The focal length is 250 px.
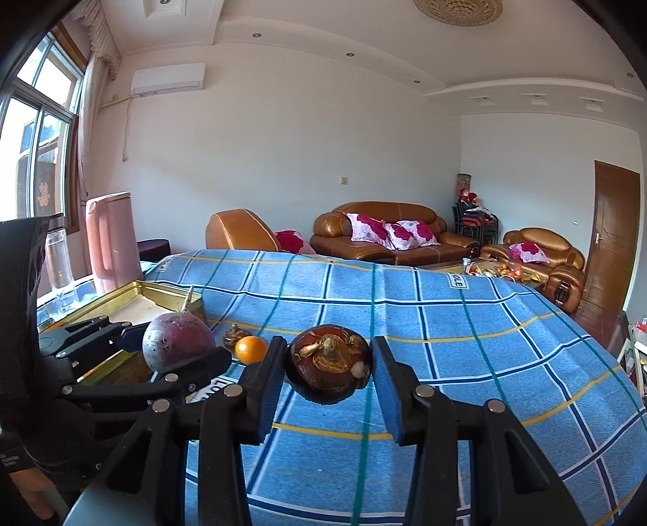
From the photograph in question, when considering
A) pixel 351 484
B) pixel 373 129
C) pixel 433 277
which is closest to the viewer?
pixel 351 484

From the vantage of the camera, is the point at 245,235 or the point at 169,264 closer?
the point at 169,264

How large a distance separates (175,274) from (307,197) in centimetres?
244.8

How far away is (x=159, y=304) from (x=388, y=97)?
12.211 feet

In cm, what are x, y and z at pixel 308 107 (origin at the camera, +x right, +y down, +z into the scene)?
(-20.4, -199.1, 237.6)

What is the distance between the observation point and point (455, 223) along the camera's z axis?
368.4 centimetres

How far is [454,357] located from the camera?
0.907 feet

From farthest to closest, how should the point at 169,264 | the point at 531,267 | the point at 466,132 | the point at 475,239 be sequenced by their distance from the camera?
1. the point at 466,132
2. the point at 475,239
3. the point at 531,267
4. the point at 169,264

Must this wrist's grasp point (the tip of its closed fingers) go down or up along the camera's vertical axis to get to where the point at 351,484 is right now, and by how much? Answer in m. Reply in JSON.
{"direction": "down", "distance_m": 0.117}

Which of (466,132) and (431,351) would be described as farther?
(466,132)

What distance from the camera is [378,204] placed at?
116.40 inches

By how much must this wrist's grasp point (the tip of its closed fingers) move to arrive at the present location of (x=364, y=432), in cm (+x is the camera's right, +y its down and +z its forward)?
(3.3, 9.8, 5.8)

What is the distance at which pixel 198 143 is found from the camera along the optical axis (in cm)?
200.5

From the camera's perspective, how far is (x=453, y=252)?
8.866 feet

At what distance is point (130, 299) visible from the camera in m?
0.363

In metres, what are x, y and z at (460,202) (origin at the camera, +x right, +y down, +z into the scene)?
(2.165, -1.223, 3.449)

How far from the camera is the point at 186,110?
180.4cm

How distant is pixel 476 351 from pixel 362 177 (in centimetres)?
302.9

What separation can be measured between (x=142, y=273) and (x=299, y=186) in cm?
239.2

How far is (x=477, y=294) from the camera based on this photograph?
374 millimetres

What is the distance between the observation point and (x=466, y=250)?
2.882 metres

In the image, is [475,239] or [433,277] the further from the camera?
[475,239]

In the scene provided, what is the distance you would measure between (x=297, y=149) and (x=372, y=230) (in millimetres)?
1241

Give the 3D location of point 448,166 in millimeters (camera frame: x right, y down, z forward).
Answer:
(2100, -1928, 3597)

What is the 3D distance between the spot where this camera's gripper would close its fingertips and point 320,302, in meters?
0.274

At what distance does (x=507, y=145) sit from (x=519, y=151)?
0.239 metres

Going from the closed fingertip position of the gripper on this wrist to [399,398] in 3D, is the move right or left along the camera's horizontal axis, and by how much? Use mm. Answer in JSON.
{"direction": "right", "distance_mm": 23}
